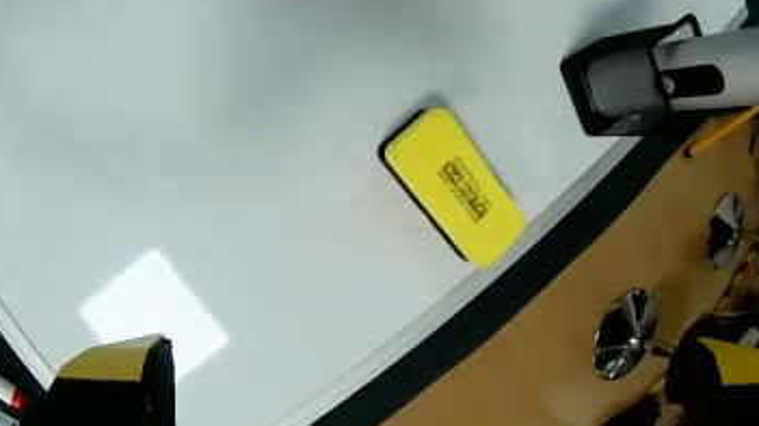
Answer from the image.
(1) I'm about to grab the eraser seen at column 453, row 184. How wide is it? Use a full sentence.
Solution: Side to side, the width of the eraser seen at column 453, row 184 is about 53 mm.
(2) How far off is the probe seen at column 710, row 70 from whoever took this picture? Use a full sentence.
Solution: From the lens, the probe seen at column 710, row 70 is about 244 mm away.
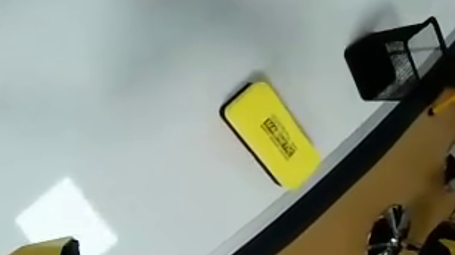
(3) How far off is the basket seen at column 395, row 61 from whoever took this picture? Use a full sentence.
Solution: From the lens, the basket seen at column 395, row 61 is about 314 mm away.
